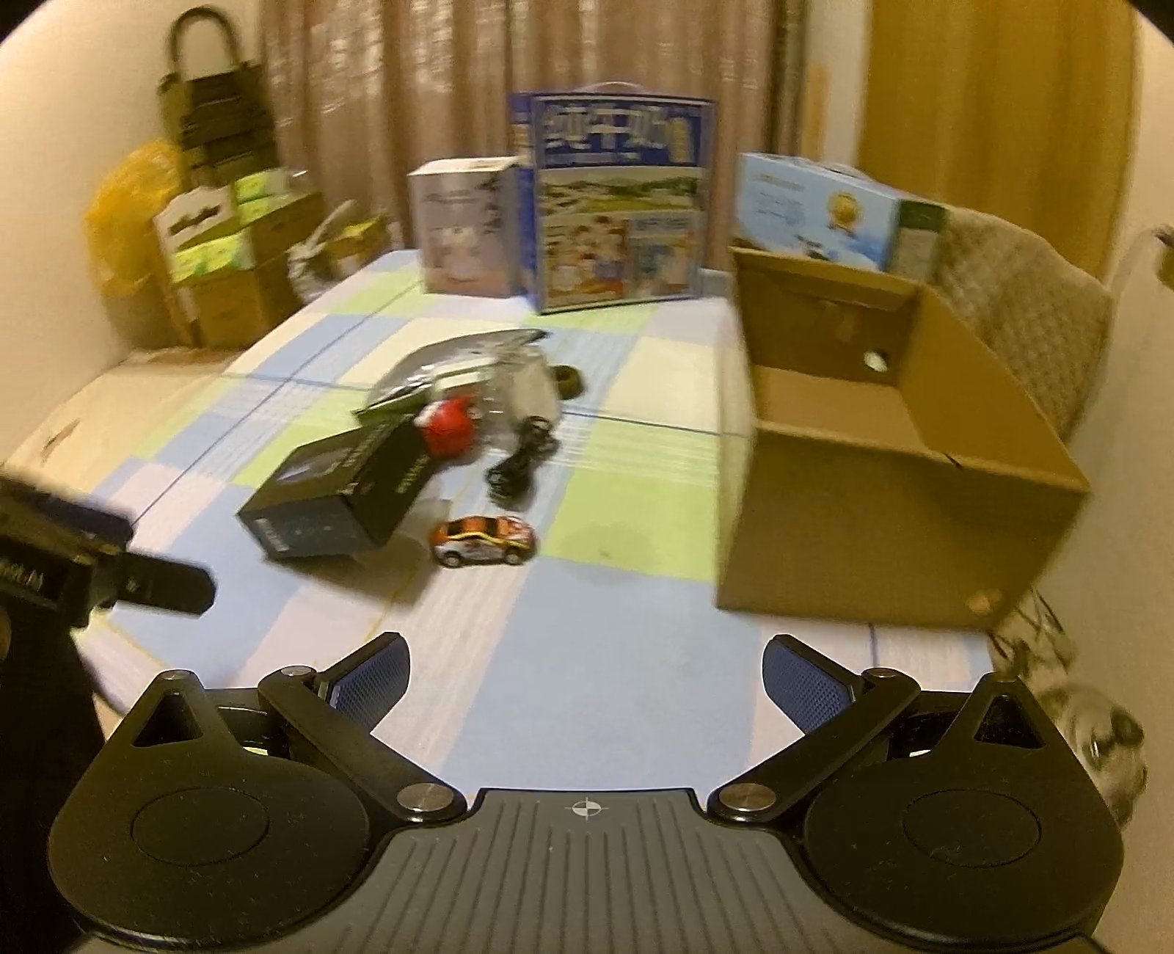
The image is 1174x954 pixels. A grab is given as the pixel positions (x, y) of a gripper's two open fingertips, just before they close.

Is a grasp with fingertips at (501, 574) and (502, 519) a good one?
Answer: Yes

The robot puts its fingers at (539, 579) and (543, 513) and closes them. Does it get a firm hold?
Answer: No

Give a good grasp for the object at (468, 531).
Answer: [[485, 579], [492, 513]]

